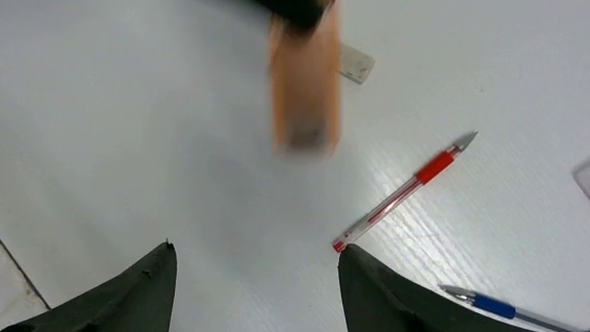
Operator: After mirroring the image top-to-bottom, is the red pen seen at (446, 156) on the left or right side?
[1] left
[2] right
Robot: [2]
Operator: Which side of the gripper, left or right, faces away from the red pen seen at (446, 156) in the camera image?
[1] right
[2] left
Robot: [2]
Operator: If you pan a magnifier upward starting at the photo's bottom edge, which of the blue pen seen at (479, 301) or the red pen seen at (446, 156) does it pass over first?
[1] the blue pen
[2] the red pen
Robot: [1]
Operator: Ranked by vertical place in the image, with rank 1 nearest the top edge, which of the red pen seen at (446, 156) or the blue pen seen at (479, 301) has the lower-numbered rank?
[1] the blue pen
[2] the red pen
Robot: [2]
